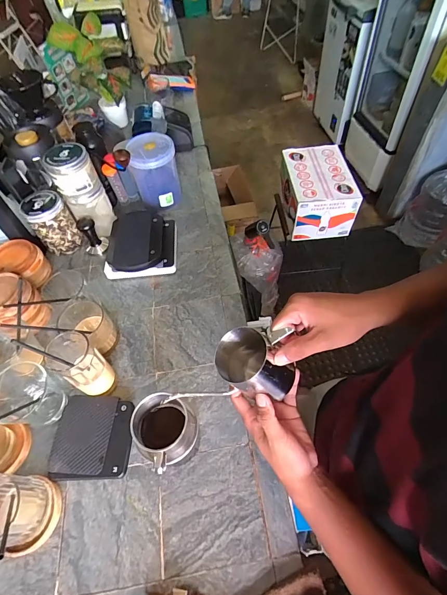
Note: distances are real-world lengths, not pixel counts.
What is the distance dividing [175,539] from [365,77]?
287.4cm

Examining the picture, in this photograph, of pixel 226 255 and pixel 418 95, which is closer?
pixel 226 255

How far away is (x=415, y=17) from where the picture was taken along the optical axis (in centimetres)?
179.0

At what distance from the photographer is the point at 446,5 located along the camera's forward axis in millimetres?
1514

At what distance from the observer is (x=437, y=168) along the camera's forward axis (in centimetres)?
192.3

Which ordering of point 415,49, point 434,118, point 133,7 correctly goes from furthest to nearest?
point 415,49 > point 434,118 > point 133,7

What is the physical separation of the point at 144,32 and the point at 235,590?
176.3cm

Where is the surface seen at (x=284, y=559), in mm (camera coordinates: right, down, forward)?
(84, 365, 438)

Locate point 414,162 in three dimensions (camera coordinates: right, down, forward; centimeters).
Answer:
(116.0, -81.9, 191.4)

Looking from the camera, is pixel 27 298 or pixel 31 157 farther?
pixel 31 157

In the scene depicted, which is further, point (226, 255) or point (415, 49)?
point (415, 49)

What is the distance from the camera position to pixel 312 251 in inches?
77.23

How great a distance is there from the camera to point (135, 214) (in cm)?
76.7

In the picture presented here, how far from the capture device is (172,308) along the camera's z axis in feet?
2.230

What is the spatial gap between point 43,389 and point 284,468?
1.424 ft

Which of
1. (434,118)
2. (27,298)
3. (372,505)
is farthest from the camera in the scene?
(434,118)

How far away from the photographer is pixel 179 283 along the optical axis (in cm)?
71.8

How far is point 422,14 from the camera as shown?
175.6 centimetres

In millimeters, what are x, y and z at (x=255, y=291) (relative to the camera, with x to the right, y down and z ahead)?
(143, -27, 1409)

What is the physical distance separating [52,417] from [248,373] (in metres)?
0.374

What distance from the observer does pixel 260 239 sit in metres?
1.489

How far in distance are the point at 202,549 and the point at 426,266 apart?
173.7 centimetres

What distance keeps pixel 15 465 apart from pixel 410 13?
2.722 meters
